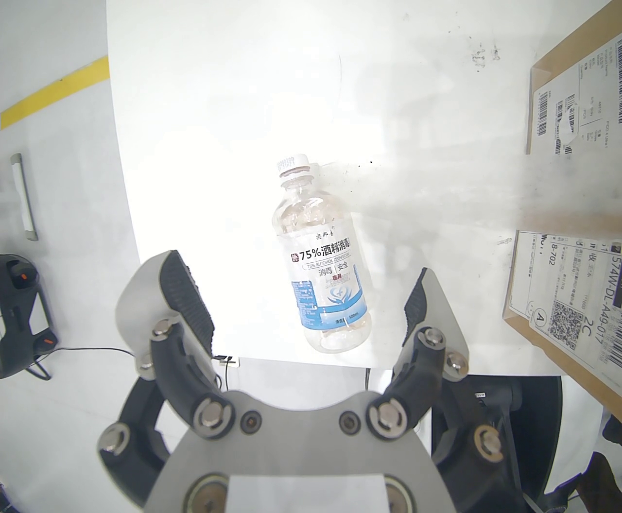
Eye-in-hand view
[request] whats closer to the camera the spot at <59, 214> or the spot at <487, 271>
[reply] the spot at <487, 271>
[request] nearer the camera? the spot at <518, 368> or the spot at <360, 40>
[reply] the spot at <360, 40>
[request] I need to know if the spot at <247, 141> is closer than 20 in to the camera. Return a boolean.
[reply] true
